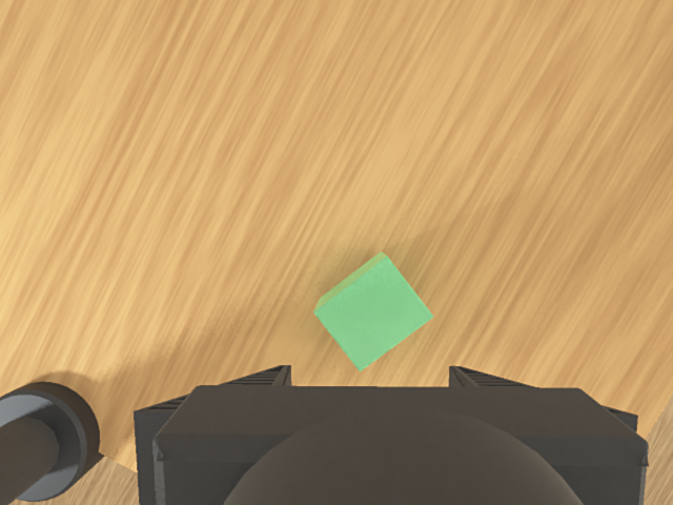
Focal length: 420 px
Q1. How much distance separates the camera from the block near (371, 310) in centimeters? Return JSON.
A1. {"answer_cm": 27.0}

Q2. what's the real distance point (276, 352) to the block near (371, 310)
Give it in centimeters. Return JSON.
A2. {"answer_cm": 10.4}

Q3. how far apart point (288, 193) and point (240, 375)
Give it in centimeters. Return JSON.
A3. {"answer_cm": 14.9}

Q4. Where along the depth axis is point (240, 375), counting from the camera in centimeters? Return JSON.
A4. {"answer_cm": 33.6}

